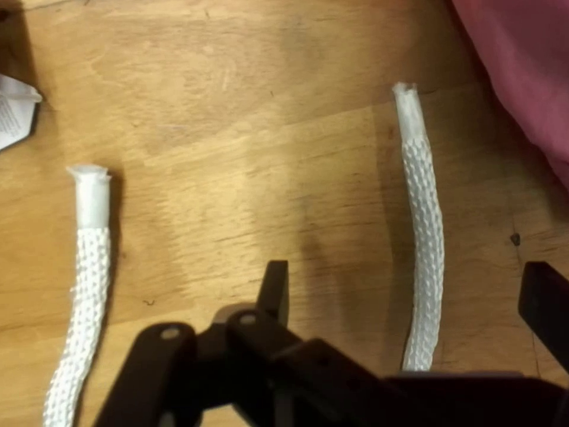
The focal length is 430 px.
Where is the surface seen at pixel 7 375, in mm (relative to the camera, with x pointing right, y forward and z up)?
(-141, 236, -83)

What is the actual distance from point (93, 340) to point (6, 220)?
0.07 m

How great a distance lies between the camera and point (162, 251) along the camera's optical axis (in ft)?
0.72

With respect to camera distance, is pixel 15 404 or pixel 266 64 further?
pixel 15 404

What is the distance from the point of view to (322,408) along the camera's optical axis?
0.08 metres

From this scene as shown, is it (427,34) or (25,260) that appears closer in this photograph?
(427,34)

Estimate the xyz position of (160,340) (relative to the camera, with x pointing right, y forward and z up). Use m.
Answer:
(-0.029, 0.106, -0.030)

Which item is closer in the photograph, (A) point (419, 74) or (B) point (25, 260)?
(A) point (419, 74)

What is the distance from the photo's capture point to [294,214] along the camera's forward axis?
21.3 centimetres

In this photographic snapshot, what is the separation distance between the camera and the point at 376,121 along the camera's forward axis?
20.4 centimetres

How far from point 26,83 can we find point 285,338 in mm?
188

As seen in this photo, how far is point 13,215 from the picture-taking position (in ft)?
0.74

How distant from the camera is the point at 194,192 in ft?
0.71

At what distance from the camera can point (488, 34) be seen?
0.17 metres

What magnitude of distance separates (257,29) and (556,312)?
16.9cm

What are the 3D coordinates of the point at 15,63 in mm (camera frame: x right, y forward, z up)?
(-125, 216, 70)

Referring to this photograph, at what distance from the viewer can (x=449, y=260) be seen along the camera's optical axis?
8.21 inches

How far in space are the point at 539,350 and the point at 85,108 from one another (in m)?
0.25

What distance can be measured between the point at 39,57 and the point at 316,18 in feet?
0.43

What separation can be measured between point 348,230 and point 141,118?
4.42 inches

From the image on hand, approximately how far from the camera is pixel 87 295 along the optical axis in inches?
8.48
